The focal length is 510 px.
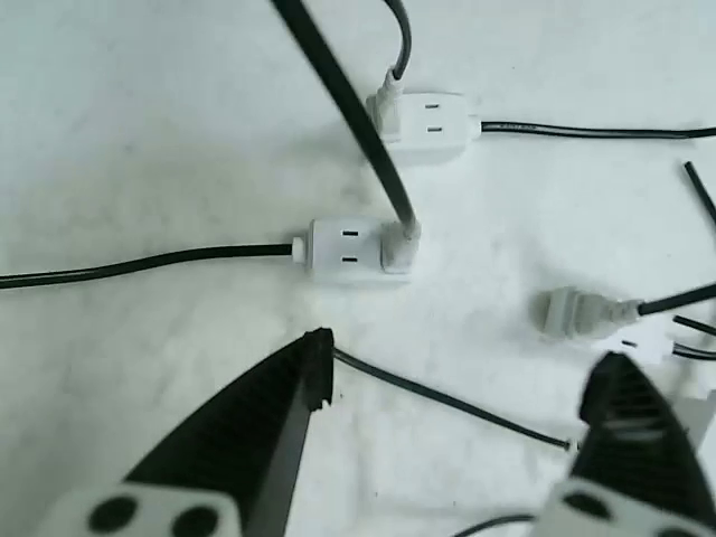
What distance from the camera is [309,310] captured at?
232mm

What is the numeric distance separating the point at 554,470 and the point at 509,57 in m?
0.20

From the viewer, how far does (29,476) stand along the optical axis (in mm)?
217

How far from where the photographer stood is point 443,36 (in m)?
0.25

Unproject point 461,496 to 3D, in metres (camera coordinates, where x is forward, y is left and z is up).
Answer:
(0.225, -0.048, -0.103)

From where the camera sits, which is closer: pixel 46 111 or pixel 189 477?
pixel 189 477

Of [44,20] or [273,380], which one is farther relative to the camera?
[44,20]

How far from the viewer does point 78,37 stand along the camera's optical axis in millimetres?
246

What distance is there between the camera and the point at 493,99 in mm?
249

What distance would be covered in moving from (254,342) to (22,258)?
4.37 inches

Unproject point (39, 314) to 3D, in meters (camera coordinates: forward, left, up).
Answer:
(0.227, 0.138, -0.024)

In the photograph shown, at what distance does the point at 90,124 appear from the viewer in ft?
0.79

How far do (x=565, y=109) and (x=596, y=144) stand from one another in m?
0.02

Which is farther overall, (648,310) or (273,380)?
(648,310)

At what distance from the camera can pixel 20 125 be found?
0.786ft

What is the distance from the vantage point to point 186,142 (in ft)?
0.79

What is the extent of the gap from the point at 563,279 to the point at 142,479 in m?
0.21
